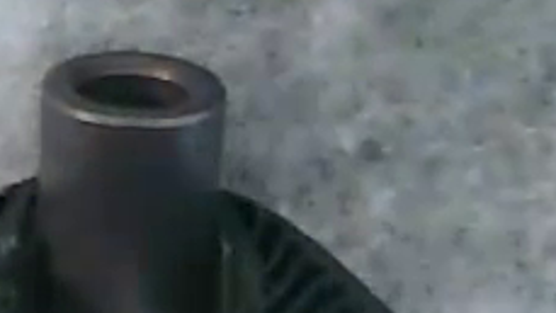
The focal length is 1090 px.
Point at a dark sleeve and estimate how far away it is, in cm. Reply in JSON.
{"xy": [127, 166], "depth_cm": 10.6}
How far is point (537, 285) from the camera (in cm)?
13.5
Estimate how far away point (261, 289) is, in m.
0.109
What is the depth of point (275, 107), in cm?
12.8
